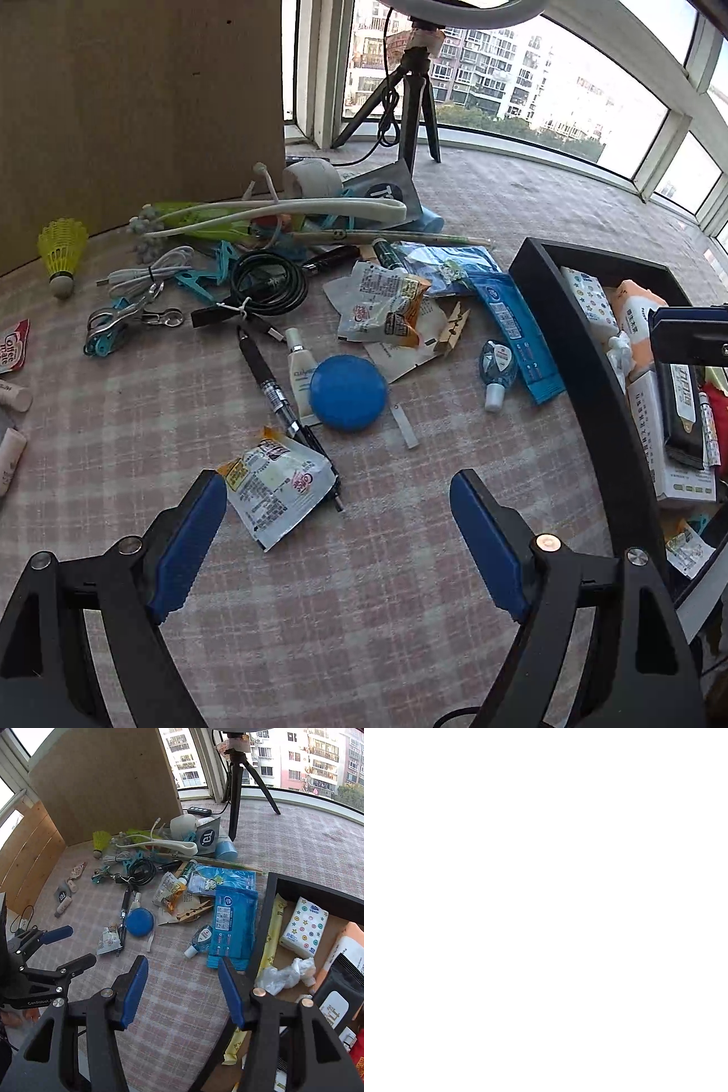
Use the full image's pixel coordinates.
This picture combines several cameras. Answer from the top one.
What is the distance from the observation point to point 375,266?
0.813 ft

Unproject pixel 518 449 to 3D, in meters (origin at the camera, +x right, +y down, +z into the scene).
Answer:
(0.112, 0.060, 0.226)

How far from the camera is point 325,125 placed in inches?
14.82

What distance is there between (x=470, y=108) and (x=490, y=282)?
1.369 ft

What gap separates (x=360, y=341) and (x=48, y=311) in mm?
304

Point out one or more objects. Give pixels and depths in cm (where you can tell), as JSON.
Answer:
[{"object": "blue round case", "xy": [348, 386], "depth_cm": 21.3}, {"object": "white sachet", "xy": [280, 488], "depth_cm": 17.4}, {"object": "wooden board", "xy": [92, 112]}, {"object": "black tray", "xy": [557, 314], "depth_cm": 26.3}, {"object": "black pen", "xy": [270, 387], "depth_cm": 21.1}, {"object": "yellow shuttlecock", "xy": [61, 252], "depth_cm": 22.1}]

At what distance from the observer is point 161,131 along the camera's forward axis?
0.237 meters

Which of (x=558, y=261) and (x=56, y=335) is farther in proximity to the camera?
(x=558, y=261)

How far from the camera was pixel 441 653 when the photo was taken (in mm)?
149

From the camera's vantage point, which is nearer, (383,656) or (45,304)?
(383,656)

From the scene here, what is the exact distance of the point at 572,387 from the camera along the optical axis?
25.3cm

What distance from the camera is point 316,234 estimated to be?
268mm

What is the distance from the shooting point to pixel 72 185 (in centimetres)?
22.6

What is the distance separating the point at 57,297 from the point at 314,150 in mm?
367

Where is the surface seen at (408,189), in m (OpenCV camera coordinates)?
(0.045, -0.166, 0.296)

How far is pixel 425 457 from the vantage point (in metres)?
0.213

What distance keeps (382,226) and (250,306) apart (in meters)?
0.147

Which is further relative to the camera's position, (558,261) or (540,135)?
(540,135)
